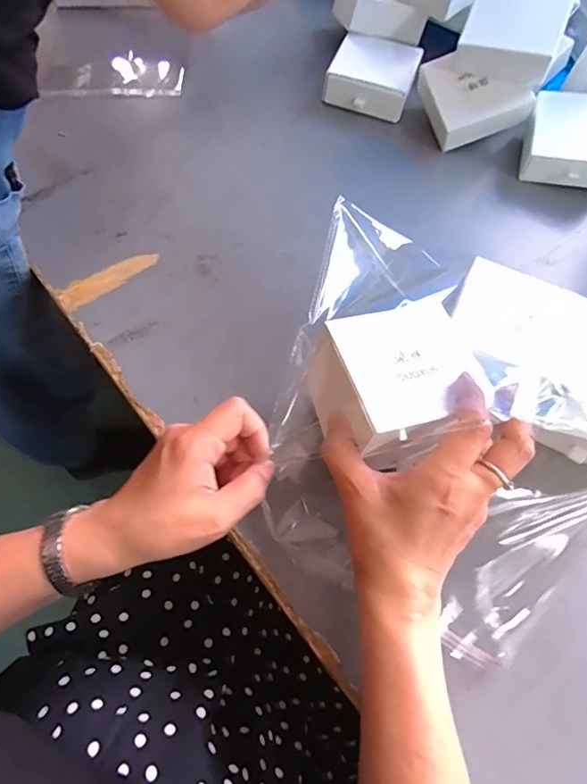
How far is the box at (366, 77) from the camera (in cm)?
58.2
